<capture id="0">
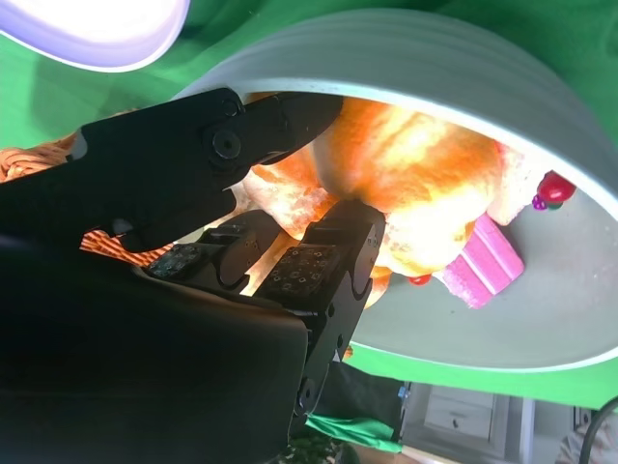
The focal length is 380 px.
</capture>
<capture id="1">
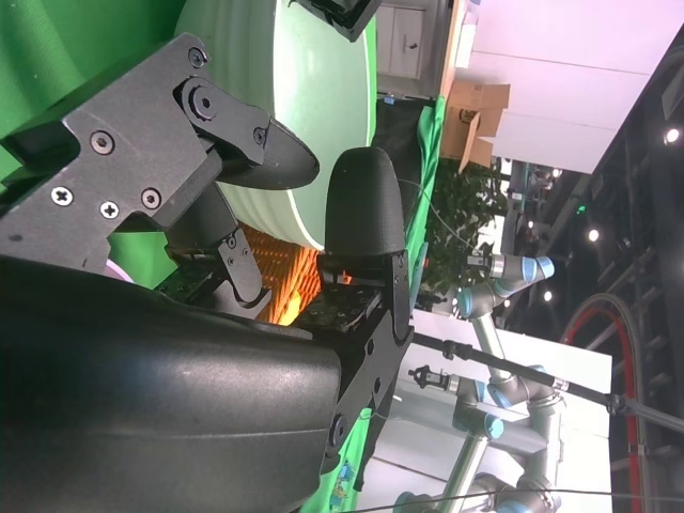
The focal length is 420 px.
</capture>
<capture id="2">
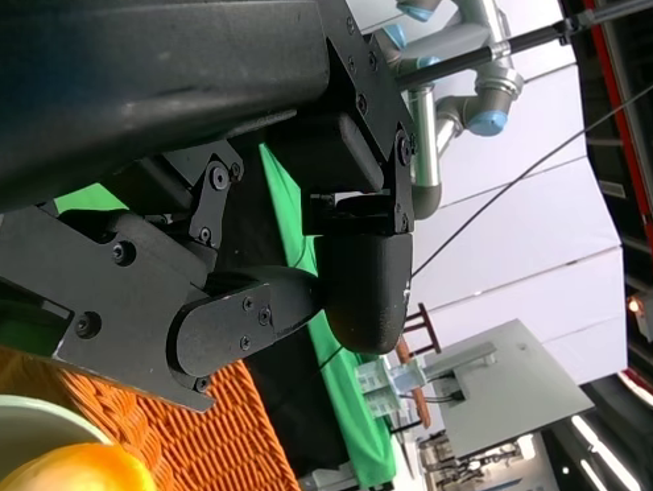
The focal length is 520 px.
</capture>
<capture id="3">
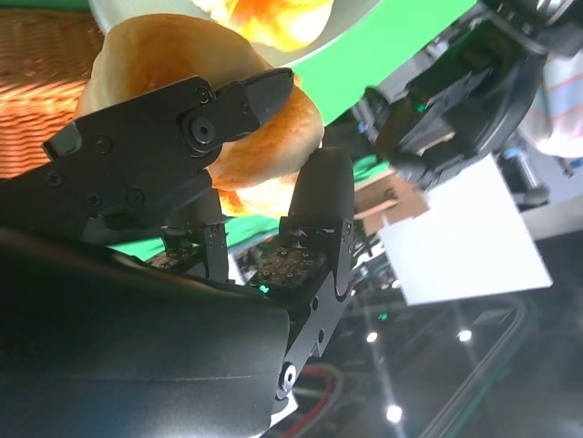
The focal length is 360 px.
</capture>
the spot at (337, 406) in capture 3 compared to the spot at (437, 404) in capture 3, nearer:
the spot at (437, 404) in capture 3
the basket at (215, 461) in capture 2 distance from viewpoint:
43.3cm
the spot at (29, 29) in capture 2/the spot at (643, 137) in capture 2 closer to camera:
the spot at (29, 29) in capture 2
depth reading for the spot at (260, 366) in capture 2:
93.3cm
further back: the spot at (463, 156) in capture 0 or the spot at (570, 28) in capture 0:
the spot at (570, 28) in capture 0
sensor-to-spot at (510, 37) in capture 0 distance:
14.5cm
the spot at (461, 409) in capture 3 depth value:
335.4cm
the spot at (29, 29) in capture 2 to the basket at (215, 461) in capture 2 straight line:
42.6cm
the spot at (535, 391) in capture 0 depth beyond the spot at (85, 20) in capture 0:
27.3cm
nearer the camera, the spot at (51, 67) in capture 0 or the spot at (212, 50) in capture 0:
the spot at (212, 50) in capture 0
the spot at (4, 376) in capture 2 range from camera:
26.6cm
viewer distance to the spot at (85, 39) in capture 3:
25.9cm
